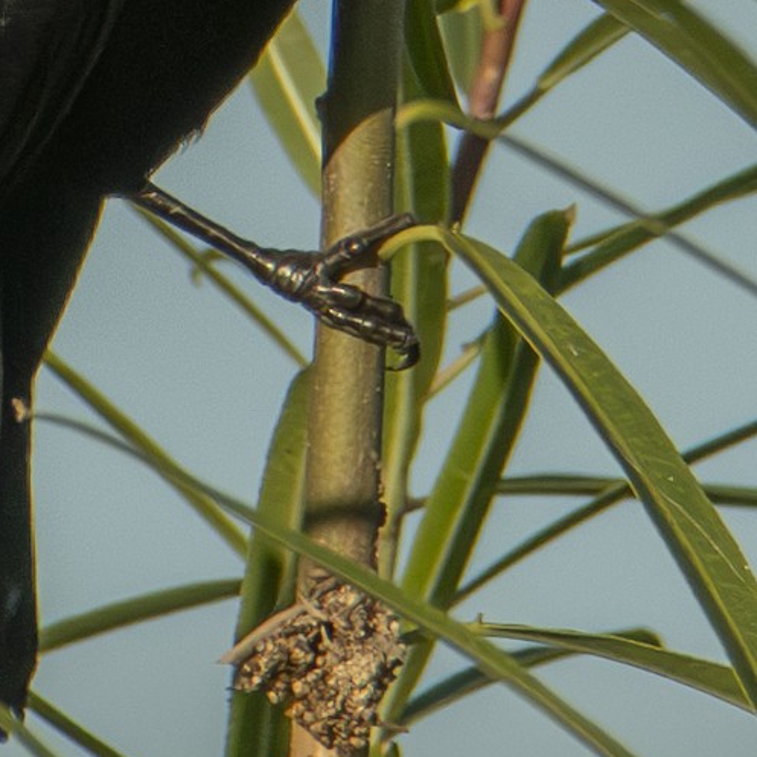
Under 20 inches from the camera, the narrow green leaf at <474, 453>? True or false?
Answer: True.
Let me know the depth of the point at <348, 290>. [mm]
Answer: 358 millimetres.
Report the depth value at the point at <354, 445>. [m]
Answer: 0.355 metres.
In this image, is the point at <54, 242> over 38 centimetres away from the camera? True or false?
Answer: True.
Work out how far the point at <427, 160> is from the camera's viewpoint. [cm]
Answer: 38.9 centimetres.
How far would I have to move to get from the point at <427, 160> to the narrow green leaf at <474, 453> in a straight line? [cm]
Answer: 3.6 centimetres.
